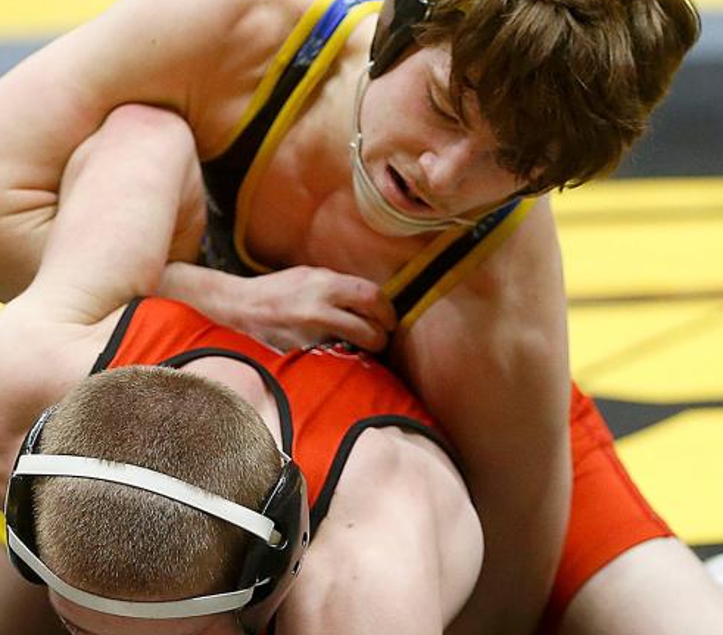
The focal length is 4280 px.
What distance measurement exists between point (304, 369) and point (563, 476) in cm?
62

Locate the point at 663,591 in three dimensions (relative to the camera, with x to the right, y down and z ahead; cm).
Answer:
(41, 37, 584)

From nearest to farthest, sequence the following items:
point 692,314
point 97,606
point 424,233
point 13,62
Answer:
point 97,606
point 424,233
point 692,314
point 13,62

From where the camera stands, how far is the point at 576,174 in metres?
4.91

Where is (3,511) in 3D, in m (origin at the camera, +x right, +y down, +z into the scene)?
(-0.40, 0.22, 4.82)

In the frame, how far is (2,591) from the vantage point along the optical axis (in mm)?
6019

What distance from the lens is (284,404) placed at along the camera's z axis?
4913 millimetres

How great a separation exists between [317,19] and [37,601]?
991 millimetres

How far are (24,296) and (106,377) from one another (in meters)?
0.70

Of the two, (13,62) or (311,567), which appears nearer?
(311,567)

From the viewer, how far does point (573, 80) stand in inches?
187

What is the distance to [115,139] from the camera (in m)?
5.49

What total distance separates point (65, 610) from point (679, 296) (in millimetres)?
6496

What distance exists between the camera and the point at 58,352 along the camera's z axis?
4.85m

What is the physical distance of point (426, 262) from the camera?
5.45 meters

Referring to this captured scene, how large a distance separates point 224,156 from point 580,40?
1053mm

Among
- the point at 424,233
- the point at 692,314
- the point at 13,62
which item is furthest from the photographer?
the point at 13,62

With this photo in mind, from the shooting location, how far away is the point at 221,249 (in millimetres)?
5933

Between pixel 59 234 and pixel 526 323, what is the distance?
63 centimetres

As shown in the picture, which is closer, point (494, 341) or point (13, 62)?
point (494, 341)

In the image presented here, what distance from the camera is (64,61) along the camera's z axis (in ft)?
18.4

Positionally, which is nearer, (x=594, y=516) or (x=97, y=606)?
(x=97, y=606)

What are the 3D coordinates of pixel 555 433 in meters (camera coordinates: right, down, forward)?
(0.25, 0.15, 5.61)
